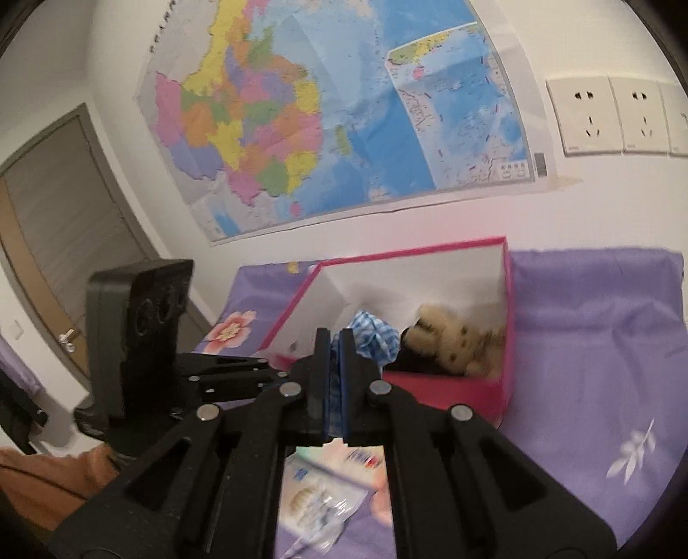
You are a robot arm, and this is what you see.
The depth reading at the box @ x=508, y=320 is 174 millimetres.
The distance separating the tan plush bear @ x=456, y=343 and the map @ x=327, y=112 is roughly 327 millimetres.
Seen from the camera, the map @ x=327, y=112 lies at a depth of 318 millimetres.
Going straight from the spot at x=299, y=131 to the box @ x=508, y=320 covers 369 millimetres.
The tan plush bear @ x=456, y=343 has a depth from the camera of 226 millimetres.
